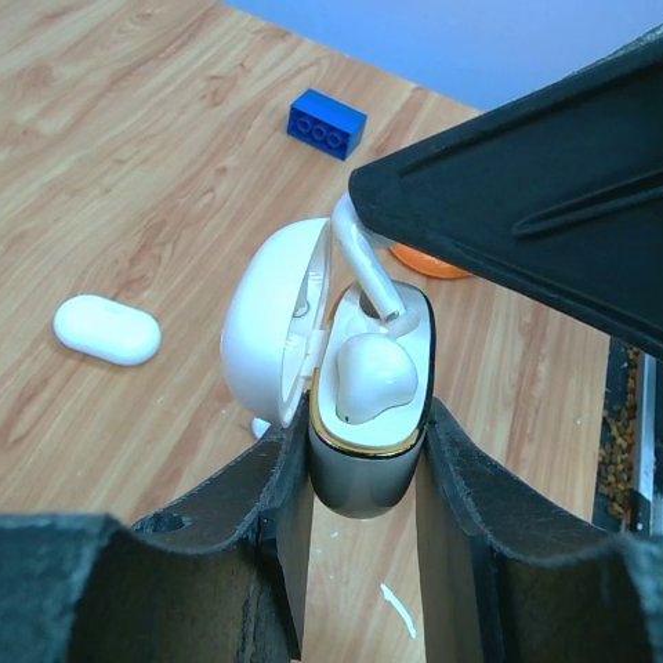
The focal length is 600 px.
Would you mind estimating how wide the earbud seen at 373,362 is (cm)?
1.4
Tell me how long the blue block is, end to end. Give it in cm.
6.9
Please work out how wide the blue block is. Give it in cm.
4.6
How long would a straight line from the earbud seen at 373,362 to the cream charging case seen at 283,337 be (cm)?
1.7
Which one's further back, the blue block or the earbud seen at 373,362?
blue block
